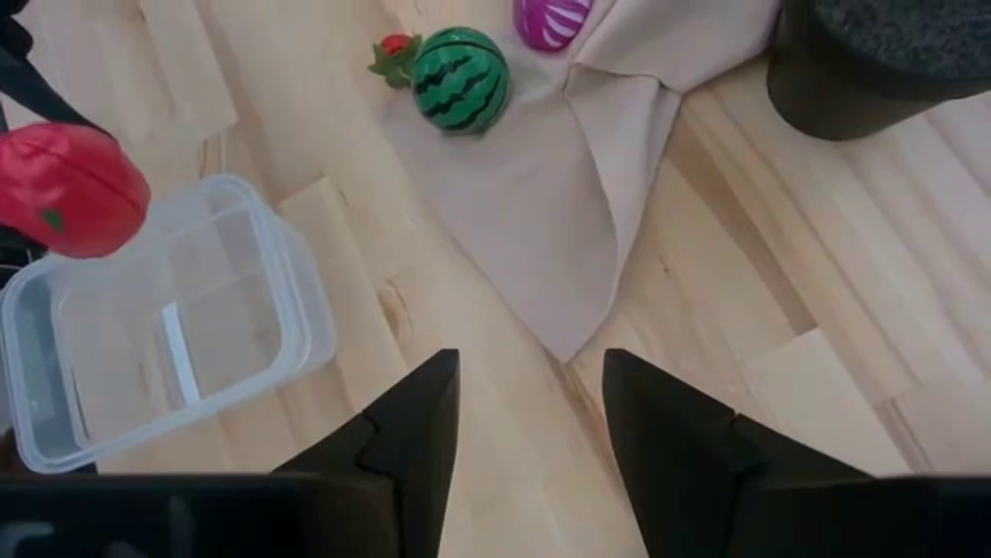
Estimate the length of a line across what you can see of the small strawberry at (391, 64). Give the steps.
True size ≈ 3.1 cm
Endpoints: (387, 81), (400, 35)
Apparent size = √((400 - 387)² + (81 - 35)²) = 48 px
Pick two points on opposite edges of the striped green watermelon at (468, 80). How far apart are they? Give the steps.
True size ≈ 5.8 cm
Endpoints: (412, 80), (508, 80)
Apparent size = 508 - 412 = 96 px
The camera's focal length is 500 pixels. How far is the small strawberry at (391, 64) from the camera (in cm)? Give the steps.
Distance = focal length · true size / apparent size = 500 · 3.1 / 48 = 32.3 cm
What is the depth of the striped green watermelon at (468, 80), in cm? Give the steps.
Distance = focal length · true size / apparent size = 500 · 5.8 / 96 = 30.2 cm
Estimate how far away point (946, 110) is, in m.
0.30
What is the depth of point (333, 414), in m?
0.33
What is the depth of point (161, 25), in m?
0.42
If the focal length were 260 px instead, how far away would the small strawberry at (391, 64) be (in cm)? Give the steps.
Distance = focal length · true size / apparent size = 260 · 3.1 / 48 = 16.8 cm
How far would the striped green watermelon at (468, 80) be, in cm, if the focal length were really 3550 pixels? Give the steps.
Distance = focal length · true size / apparent size = 3550 · 5.8 / 96 = 214.5 cm
